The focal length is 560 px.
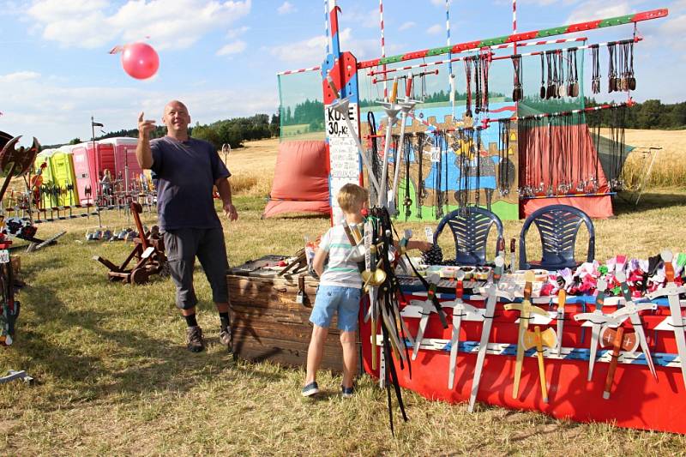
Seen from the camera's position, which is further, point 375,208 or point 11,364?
point 11,364

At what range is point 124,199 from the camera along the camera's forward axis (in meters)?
17.8

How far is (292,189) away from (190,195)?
838cm

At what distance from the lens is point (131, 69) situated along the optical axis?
316 cm

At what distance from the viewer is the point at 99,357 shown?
4.47 metres

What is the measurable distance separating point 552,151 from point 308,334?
25.0 ft

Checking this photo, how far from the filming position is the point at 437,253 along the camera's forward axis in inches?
162

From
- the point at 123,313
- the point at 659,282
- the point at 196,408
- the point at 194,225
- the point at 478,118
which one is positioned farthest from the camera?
the point at 478,118

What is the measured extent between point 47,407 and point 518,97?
269 inches

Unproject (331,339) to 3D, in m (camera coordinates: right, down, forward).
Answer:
(-0.08, 0.74, 3.75)

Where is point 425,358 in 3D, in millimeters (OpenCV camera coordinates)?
(501, 789, 3373)

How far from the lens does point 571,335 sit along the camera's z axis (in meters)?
2.96

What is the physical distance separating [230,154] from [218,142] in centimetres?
315

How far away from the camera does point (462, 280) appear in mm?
3334

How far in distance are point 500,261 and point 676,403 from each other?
1136 mm

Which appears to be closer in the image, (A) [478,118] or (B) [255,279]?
(B) [255,279]

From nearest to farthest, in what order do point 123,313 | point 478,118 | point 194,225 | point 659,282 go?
point 659,282 < point 194,225 < point 123,313 < point 478,118

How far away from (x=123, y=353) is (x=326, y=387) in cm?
193

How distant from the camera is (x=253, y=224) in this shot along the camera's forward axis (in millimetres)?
12086

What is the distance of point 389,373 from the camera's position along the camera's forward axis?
346 cm

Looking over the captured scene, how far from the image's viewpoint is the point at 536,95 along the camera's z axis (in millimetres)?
10234

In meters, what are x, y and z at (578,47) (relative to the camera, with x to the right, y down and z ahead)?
(3.17, -2.44, 7.50)
